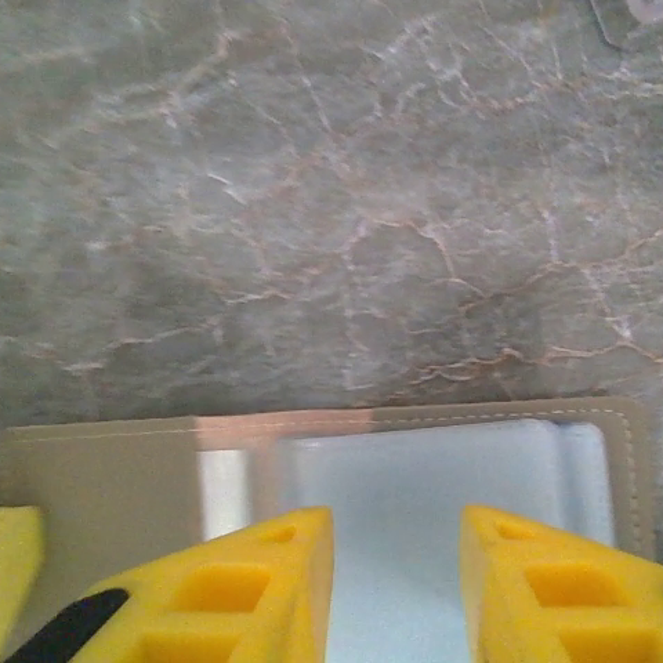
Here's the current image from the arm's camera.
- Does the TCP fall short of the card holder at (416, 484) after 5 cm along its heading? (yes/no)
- No.
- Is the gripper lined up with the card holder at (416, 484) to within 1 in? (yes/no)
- Yes.
